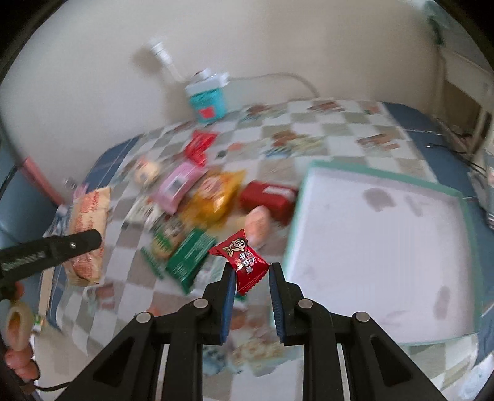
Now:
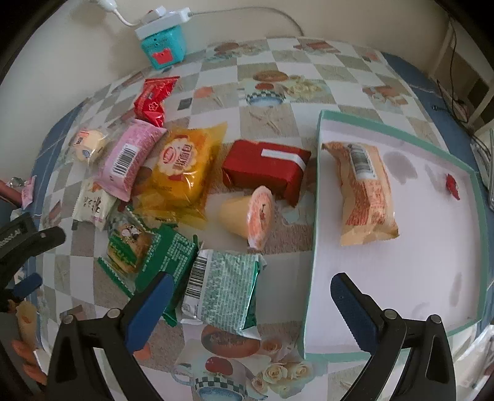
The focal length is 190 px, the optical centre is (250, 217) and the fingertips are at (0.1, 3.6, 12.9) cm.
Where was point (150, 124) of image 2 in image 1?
[195, 165]
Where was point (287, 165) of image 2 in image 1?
[279, 197]
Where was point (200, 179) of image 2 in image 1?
[225, 203]
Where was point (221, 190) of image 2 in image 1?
[239, 212]
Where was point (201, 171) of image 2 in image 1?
[226, 197]
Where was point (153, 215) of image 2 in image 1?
[190, 223]
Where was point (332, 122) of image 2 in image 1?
[319, 169]
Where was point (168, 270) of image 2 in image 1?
[192, 256]
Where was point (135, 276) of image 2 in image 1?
[168, 260]
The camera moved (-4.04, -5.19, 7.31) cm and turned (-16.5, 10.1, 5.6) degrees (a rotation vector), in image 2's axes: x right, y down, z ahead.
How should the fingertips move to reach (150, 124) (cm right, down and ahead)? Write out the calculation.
Match in image 1: (195, 165)
Lens distortion: too large to triangulate
Estimated depth ≈ 19.5 cm
Right of the camera ≈ -12.7 cm
Down from the camera ≈ -11.8 cm
Offset = (right, down, depth) − fingertips = (-12.7, -11.8, 19.5) − (0.1, 3.6, 12.9) = (-12.8, -15.4, 6.6) cm
Would closing now pinch that exact spot? no
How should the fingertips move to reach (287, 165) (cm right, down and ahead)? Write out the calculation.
Match in image 1: (279, 197)
Lens distortion: small
Corrected for the turn = (279, 197) rotated by (16.5, -10.1, -5.6) degrees = (241, 137)
Parallax in x = 241 − 287 = -46 px
Pixels from centre = 241 − 250 = -9 px
Depth = (focal length × move right − pixels from centre × move ahead) / parallax = (190 × (-4.04) − (-9) × 7.31) / (-46) = (-767.6 − (-65.79)) / (-46) = -701.81 / (-46) = 15.3 cm
Right of the camera ≈ 3.1 cm
Down from the camera ≈ -4.3 cm
Offset = (right, down, depth) − fingertips = (3.1, -4.3, 15.3) − (0.1, 3.6, 12.9) = (3.0, -7.9, 2.4) cm
Would closing now pinch that exact spot? no
